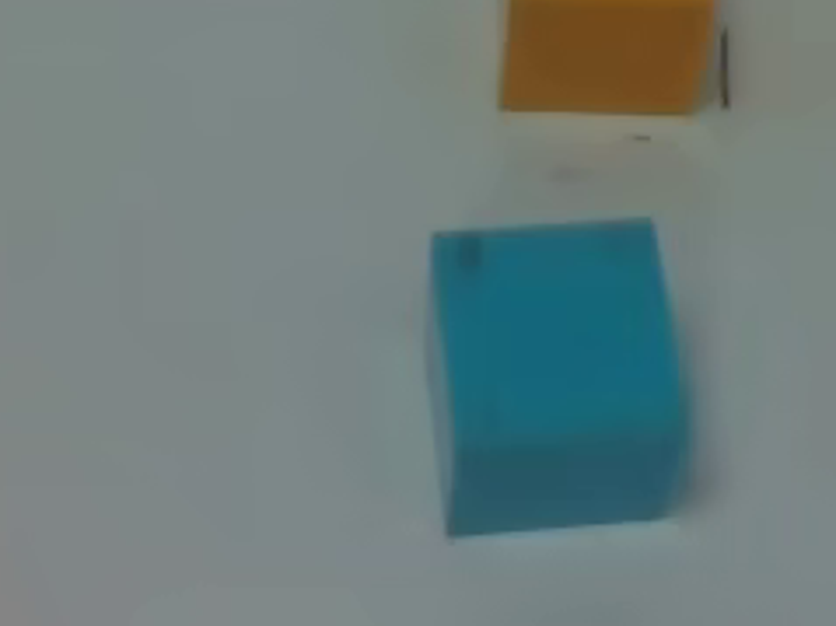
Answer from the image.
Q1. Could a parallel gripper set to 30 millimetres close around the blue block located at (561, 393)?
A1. no

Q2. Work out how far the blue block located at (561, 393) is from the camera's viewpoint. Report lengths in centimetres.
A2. 35.6 centimetres or so.

